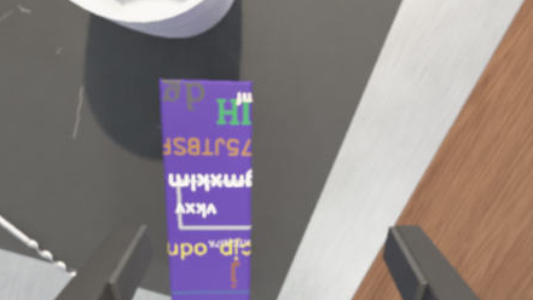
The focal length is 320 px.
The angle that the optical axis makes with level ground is 80°.
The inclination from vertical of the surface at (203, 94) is 90°.
